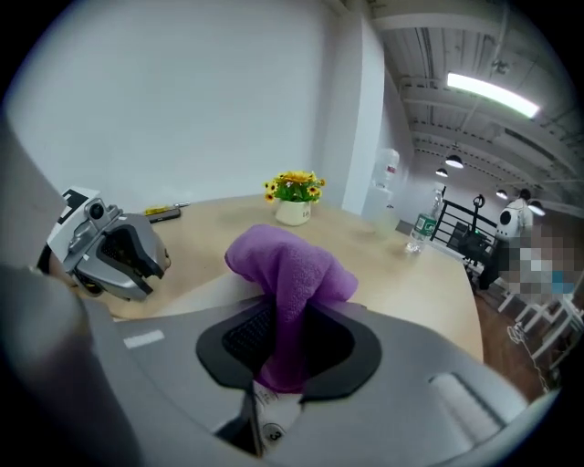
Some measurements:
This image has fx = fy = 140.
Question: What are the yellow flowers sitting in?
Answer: The yellow flowers are in a white pot on the table.

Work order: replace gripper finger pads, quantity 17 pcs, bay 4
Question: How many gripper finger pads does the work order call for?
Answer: 17 pcs

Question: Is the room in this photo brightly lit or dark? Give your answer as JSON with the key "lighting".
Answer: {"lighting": "brightly lit"}

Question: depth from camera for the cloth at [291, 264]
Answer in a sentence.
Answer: In this image, the depth of the cloth at [291, 264] is roughly 3.8 in.

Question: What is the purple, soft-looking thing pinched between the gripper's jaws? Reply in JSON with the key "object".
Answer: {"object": "cloth"}

